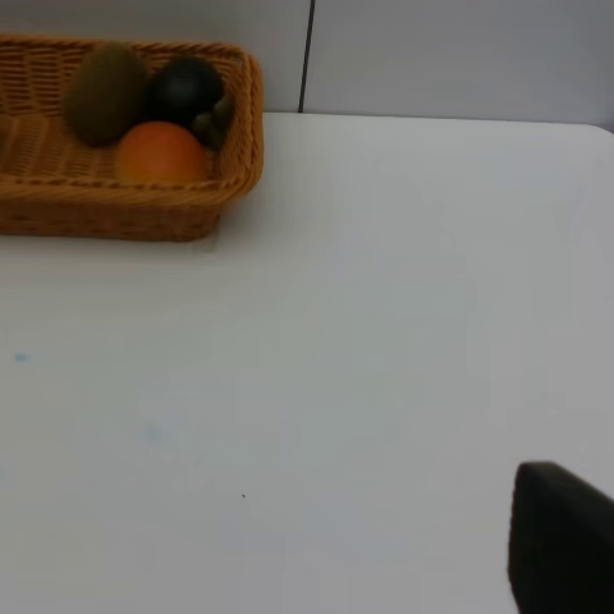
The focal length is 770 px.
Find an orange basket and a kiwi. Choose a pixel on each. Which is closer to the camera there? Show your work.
Orange basket: pixel (39, 182), depth ≈ 54.9 cm
Kiwi: pixel (105, 96), depth ≈ 65.4 cm
Depths: 54.9 < 65.4
Closer: orange basket
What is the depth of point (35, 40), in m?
0.692
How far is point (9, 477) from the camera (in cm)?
46.2
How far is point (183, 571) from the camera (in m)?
0.424
